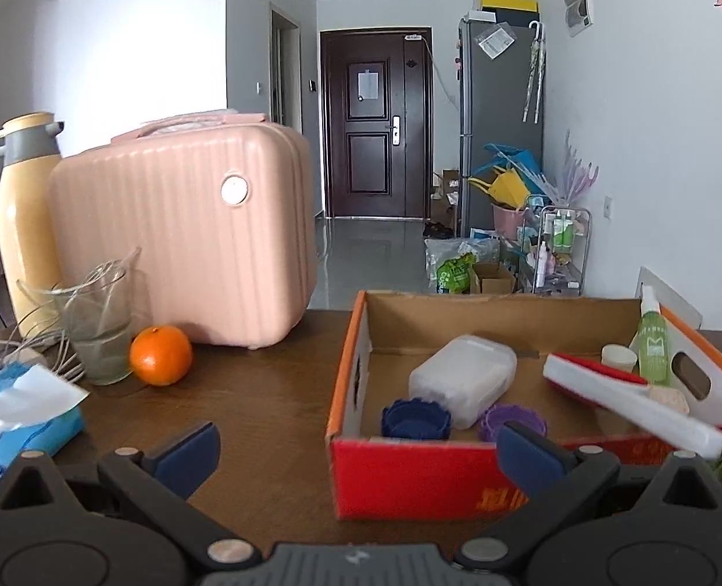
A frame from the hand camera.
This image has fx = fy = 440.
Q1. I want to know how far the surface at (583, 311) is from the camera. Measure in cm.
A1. 41.4

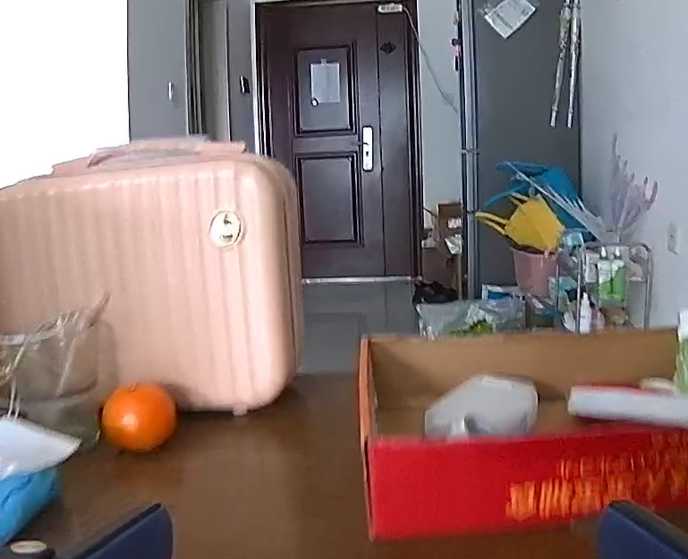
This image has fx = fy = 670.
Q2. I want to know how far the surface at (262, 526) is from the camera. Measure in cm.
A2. 42.1

